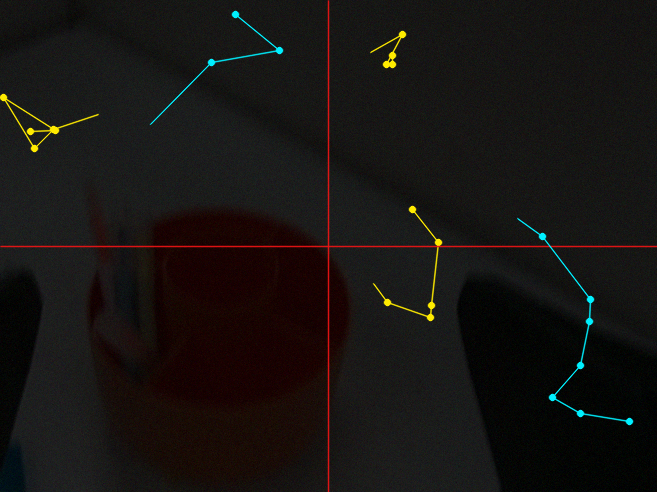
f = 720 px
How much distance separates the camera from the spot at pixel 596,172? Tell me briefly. Roughly 20.5 inches.
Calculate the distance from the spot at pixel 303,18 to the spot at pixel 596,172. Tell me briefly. approx 10.6 inches
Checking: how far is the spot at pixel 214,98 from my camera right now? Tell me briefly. Estimated at 28.4 inches.
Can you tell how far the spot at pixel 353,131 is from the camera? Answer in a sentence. It's roughly 25.1 inches from the lens.
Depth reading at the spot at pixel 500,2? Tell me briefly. Close to 19.5 inches.
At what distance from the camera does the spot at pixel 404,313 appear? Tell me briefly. Around 21.2 inches.
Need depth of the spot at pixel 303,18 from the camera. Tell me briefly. 23.9 inches.
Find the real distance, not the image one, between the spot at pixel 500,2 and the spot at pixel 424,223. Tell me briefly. roughly 7.7 inches
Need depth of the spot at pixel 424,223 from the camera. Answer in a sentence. It's about 24.3 inches away.
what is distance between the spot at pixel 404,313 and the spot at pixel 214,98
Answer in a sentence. They're about 12.7 inches apart.
